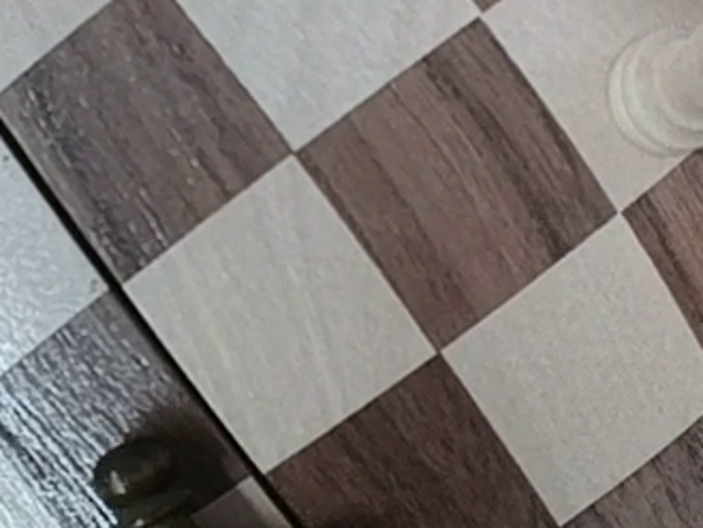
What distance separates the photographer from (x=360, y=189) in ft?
0.29

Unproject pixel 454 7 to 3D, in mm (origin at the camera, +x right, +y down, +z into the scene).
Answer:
(14, -32, 88)

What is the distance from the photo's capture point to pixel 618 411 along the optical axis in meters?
0.09

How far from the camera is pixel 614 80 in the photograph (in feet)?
0.29

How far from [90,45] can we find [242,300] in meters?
0.04

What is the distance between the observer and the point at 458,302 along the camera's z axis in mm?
91

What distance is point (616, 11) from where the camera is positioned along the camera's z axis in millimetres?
89

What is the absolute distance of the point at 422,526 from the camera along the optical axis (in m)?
0.09

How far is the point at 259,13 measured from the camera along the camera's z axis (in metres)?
0.09

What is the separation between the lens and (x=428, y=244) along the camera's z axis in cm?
9.0

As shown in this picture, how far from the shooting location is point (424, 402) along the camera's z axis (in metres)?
0.09

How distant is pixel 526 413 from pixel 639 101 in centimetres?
4.1

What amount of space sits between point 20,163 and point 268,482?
0.05m

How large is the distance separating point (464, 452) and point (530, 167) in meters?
0.04

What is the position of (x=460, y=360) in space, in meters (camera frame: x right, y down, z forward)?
(0.014, 0.012, 0.091)

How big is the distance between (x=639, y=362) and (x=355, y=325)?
0.127 ft

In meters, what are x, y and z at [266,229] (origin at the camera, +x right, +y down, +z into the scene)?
(-0.010, -0.004, 0.089)
